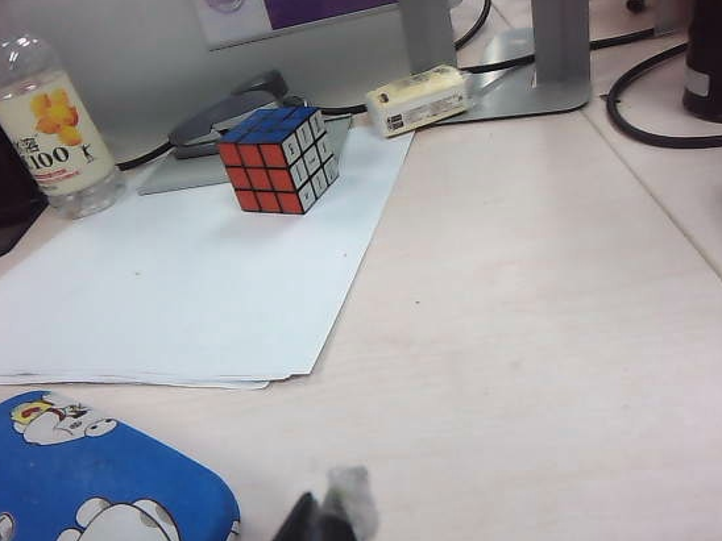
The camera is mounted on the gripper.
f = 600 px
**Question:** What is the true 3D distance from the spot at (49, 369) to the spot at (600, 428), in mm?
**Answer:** 303 mm

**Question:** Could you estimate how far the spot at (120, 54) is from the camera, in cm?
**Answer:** 55.4 cm

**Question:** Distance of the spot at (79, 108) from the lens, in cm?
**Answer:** 50.4 cm

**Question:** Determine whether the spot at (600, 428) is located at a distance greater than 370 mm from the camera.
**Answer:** No

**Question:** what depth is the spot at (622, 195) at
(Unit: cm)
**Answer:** 36.5 cm

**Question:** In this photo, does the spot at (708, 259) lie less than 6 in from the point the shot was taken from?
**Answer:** No

